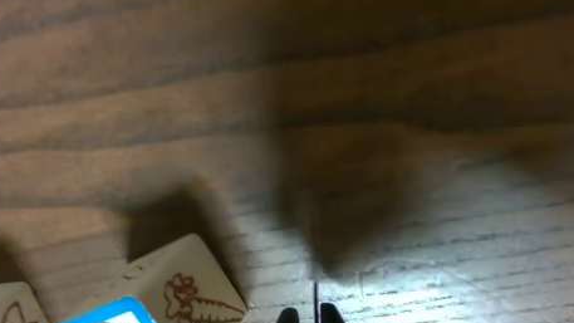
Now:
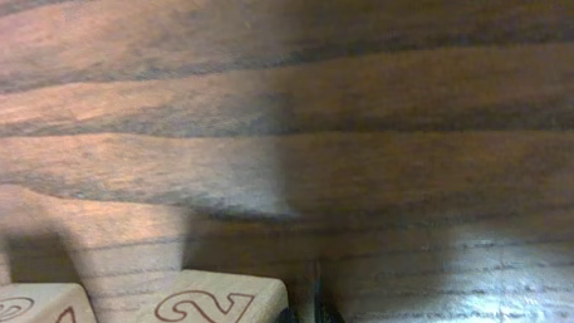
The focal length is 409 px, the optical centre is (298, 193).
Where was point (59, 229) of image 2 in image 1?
[1, 236]
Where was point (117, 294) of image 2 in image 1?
[59, 287]
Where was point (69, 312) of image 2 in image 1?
[16, 306]
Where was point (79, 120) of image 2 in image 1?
[4, 142]
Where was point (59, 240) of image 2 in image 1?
[3, 246]
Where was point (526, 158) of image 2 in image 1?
[350, 146]
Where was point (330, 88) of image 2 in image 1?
[197, 102]
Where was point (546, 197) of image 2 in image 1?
[370, 176]
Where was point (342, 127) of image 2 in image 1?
[210, 132]
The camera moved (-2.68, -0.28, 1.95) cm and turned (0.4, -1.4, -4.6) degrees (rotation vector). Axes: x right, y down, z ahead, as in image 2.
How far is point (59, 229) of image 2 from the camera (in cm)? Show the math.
Same point in image 1: (1, 236)
Lens distortion: small
Without the rotation = (1, 236) rotated by (-0.4, 1.4, 4.6) degrees = (13, 215)
Disparity in x = 13 − 59 = -46 px
Pixels from centre = 13 − 298 = -285 px
Depth = (focal length × move right − pixels from centre × move ahead) / disparity = (409 × (-2.68) − (-285) × 1.95) / (-46) = (-1096.12 − (-555.75)) / (-46) = -540.37 / (-46) = 11.7 cm
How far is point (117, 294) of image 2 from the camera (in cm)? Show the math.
Same point in image 1: (59, 287)
Lens distortion: small
Without the rotation = (59, 287) rotated by (-0.4, 1.4, 4.6) degrees = (65, 270)
Disparity in x = 65 − 117 = -52 px
Pixels from centre = 65 − 298 = -233 px
Depth = (focal length × move right − pixels from centre × move ahead) / disparity = (409 × (-2.68) − (-233) × 1.95) / (-52) = (-1096.12 − (-454.35)) / (-52) = -641.77 / (-52) = 12.3 cm
